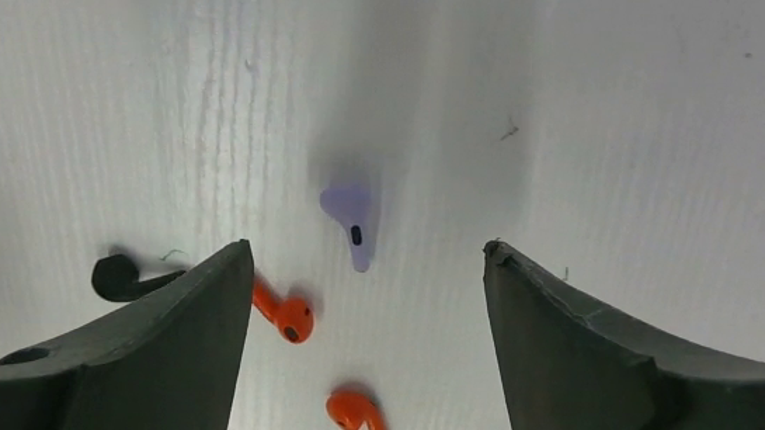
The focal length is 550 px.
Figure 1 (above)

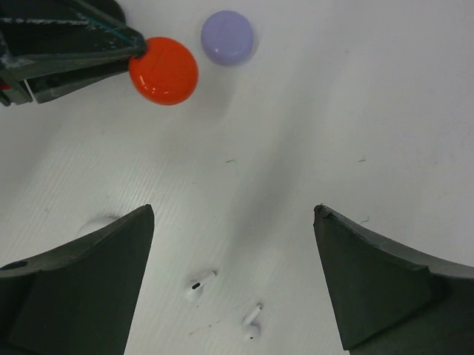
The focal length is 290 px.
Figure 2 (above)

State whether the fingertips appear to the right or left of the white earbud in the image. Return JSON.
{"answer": "right"}
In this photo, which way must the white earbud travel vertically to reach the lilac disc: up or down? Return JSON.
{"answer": "up"}
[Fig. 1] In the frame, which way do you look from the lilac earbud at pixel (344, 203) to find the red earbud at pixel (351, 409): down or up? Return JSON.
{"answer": "down"}
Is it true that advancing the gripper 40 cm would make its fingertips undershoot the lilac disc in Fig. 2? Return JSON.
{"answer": false}
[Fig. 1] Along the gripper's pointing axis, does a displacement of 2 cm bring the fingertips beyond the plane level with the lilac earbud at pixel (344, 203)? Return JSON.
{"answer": false}
